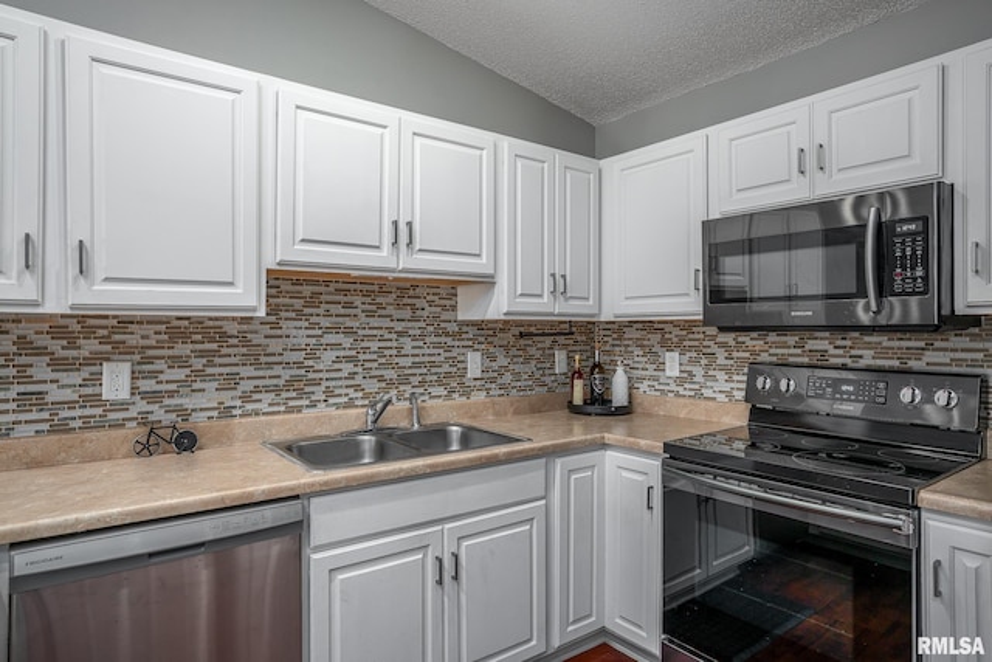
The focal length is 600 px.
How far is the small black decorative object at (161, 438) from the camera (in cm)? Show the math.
Edge pixels: (132, 442), (198, 437)
True span ≈ 20.9 cm
Apparent span = √((198 − 132)² + (442 − 437)²) = 66 px
Distance from the camera = focal length × true span / apparent span = 600 × 20.9 / 66 = 190.0 cm
